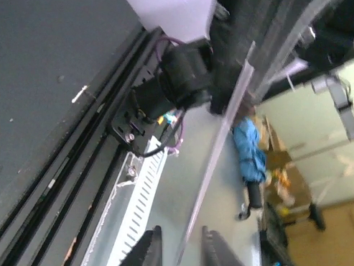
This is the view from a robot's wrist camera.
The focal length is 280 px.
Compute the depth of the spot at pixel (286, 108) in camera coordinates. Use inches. 128.6
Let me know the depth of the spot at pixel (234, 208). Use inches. 25.6
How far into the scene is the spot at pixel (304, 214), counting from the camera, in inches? 141.9
